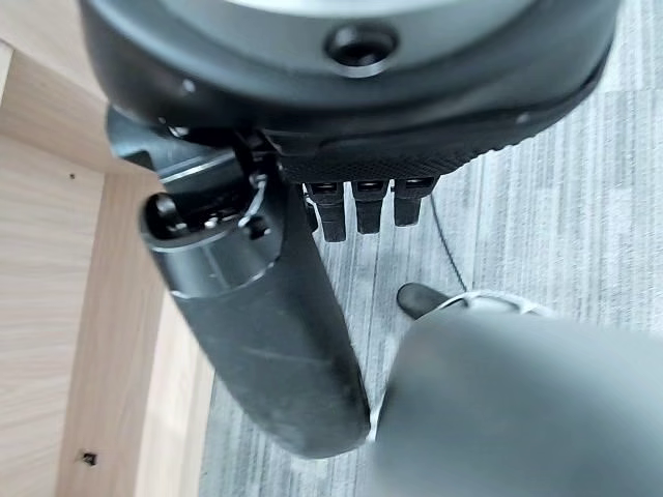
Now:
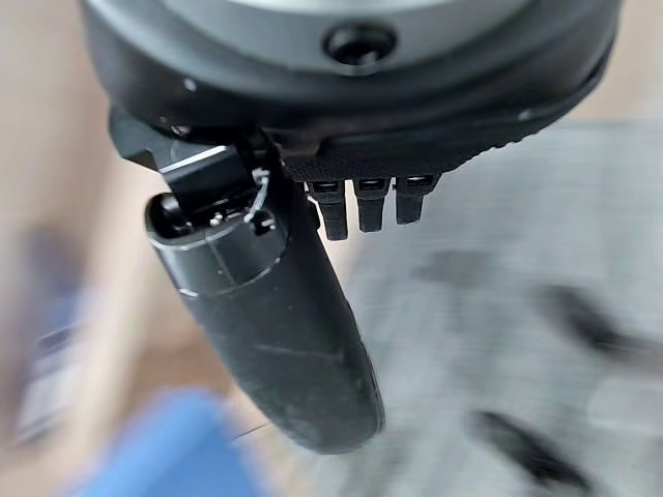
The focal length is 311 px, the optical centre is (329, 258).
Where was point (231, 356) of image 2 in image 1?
on the gripper
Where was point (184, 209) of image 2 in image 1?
on the gripper
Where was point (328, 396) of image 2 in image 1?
on the gripper
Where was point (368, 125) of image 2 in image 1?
on the gripper
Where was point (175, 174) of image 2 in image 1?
on the gripper
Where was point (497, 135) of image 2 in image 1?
on the gripper
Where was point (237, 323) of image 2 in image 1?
on the gripper
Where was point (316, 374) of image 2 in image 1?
on the gripper
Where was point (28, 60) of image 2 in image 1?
out of view
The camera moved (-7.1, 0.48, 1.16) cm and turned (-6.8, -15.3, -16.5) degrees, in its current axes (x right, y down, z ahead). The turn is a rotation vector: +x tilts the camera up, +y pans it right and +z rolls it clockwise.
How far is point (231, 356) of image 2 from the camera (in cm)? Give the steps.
Match in image 1: it moves with the camera, so can't triangulate
Depth ≈ 7.3 cm
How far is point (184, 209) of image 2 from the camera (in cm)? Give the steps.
Match in image 1: it moves with the camera, so can't triangulate
Depth ≈ 6.0 cm
